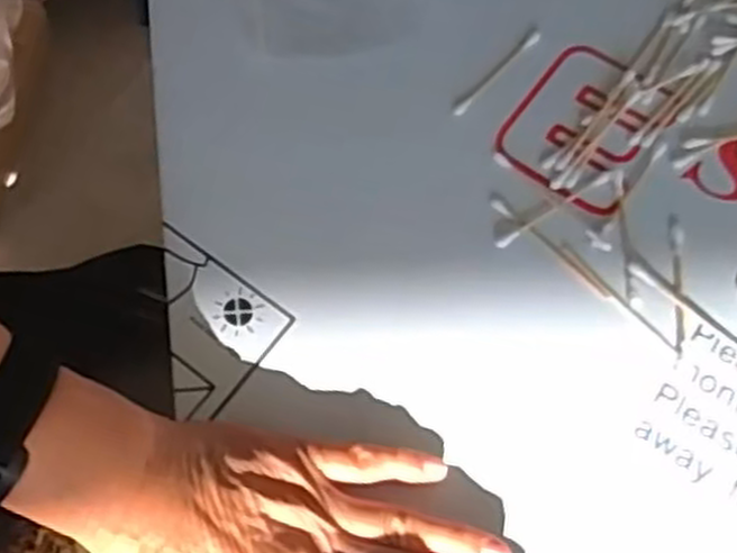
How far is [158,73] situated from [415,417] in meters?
0.23

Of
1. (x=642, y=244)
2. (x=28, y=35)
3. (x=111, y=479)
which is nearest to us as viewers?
(x=111, y=479)

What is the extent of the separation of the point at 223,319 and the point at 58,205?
596mm

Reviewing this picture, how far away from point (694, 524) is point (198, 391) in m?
0.22

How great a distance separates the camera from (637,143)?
0.47 meters

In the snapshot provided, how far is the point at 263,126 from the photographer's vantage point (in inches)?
17.92

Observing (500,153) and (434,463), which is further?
(500,153)

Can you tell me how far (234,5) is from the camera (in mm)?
486

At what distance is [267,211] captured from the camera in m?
0.44

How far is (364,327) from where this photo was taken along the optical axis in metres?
0.42

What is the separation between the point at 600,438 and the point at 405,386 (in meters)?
0.09

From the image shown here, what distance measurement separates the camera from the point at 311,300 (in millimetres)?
420

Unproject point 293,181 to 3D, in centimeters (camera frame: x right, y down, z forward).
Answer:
(-4.0, -5.0, 44.6)

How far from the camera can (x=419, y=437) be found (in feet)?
1.32

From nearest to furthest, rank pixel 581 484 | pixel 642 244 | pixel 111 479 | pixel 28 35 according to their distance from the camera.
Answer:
pixel 111 479, pixel 581 484, pixel 642 244, pixel 28 35

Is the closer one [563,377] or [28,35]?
[563,377]

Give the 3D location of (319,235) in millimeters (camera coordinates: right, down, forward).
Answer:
(-26, -21, 433)

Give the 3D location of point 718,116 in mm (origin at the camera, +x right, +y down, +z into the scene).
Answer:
(178, -85, 480)

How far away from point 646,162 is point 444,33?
0.12m

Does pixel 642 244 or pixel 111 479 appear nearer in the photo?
pixel 111 479

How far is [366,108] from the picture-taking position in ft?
1.52

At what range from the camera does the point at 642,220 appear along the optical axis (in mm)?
450

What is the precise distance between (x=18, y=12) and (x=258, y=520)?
785mm
